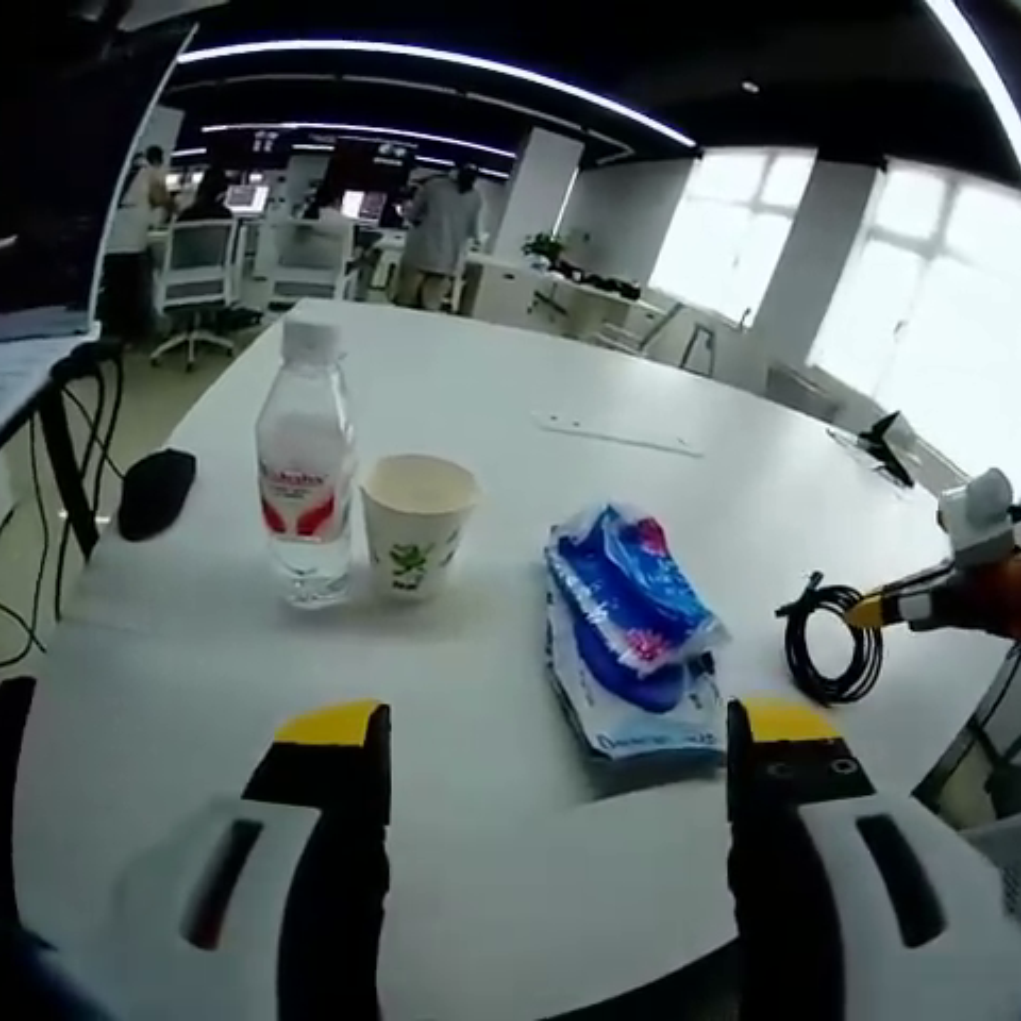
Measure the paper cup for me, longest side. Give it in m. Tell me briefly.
I make the paper cup about 0.096 metres.
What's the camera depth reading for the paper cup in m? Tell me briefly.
The camera is 0.252 metres from the paper cup.
